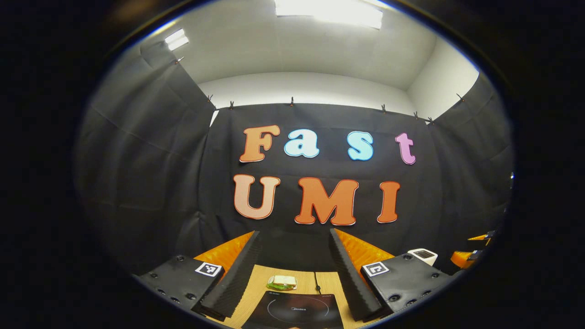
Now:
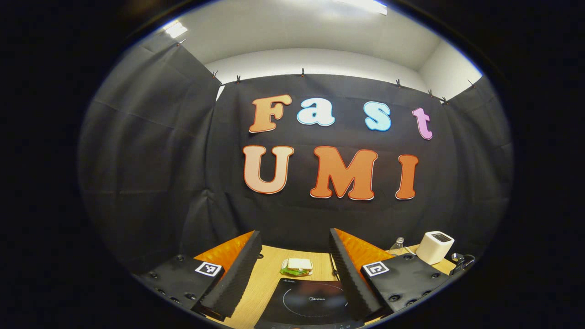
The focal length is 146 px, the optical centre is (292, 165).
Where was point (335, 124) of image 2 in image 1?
[319, 156]
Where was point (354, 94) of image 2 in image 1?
[339, 125]
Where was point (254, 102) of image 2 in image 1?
[245, 131]
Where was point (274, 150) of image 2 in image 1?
[262, 179]
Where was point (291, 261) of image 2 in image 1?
[277, 278]
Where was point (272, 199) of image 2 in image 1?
[260, 224]
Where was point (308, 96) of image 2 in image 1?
[296, 127]
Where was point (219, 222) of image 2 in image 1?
[210, 241]
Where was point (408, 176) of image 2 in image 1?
[390, 201]
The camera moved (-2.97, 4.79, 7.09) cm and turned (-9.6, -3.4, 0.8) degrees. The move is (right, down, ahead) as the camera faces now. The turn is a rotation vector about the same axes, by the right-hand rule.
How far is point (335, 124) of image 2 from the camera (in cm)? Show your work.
Same point in image 1: (319, 156)
Lens distortion: too large to triangulate
Depth ≈ 77.8 cm
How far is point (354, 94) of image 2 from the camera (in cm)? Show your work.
Same point in image 1: (339, 125)
Lens distortion: too large to triangulate
Depth ≈ 78.7 cm
